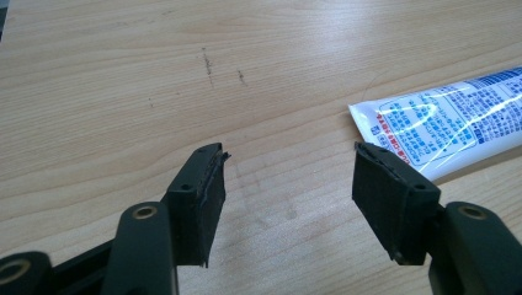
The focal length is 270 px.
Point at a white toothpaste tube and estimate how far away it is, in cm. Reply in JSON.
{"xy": [446, 125], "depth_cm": 14.3}
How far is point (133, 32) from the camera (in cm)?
21.7
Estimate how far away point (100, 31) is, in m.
0.22
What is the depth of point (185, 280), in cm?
12.6
